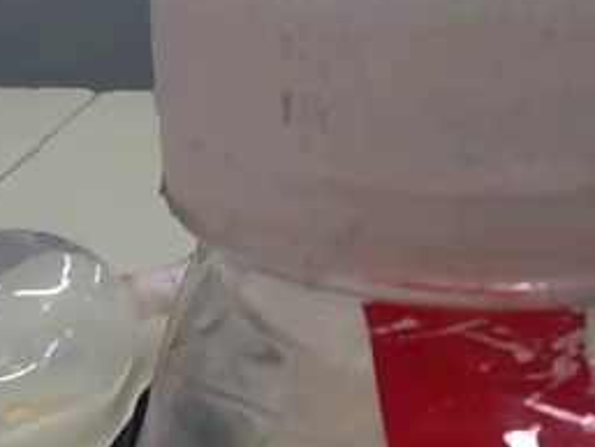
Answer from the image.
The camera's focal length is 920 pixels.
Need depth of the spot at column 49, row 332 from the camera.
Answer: approximately 0.266 meters
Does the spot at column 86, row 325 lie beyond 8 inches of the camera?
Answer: yep
